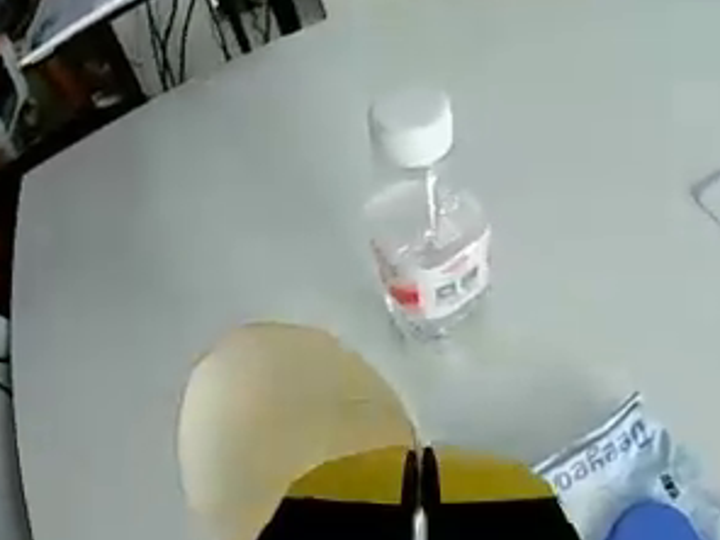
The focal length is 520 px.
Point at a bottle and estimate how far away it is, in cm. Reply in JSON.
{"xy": [426, 229], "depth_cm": 22.0}
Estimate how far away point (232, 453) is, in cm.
11.8
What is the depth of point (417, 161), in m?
0.194
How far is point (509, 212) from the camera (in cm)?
37.9
